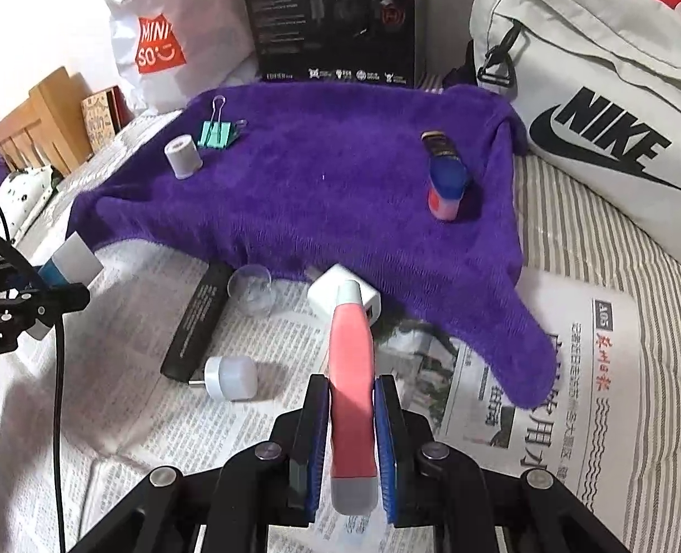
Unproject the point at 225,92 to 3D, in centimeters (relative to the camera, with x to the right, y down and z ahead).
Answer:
(-13.5, -21.7, 34.2)

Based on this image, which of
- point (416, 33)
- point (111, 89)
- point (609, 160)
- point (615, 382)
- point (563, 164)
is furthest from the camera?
point (111, 89)

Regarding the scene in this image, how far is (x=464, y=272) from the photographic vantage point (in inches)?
6.02

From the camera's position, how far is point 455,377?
16.2 centimetres

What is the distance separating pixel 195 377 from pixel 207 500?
0.12 metres

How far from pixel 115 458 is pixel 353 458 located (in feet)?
0.48

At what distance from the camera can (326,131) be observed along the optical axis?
0.31 m

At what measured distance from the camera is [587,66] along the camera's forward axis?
173 millimetres

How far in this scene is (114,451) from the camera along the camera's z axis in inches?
5.75

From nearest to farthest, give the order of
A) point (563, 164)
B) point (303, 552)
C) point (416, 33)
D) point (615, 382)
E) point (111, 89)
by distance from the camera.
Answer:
1. point (303, 552)
2. point (615, 382)
3. point (563, 164)
4. point (416, 33)
5. point (111, 89)

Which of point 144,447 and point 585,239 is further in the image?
point 585,239

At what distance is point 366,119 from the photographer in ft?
1.00

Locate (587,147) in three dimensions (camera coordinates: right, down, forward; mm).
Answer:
(195, -108, 206)

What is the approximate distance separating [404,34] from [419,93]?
0.10 metres

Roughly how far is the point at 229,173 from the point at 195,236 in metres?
0.10

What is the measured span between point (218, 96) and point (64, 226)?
233 mm

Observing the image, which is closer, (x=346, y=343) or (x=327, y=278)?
(x=346, y=343)

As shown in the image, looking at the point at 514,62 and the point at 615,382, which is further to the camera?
the point at 514,62

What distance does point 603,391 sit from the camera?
0.14 metres

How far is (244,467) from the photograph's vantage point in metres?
0.07

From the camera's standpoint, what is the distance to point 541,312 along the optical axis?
0.17 metres

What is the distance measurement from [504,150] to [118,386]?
1.017 ft

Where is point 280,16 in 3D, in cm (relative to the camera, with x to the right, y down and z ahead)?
(-7.6, -32.0, 32.4)
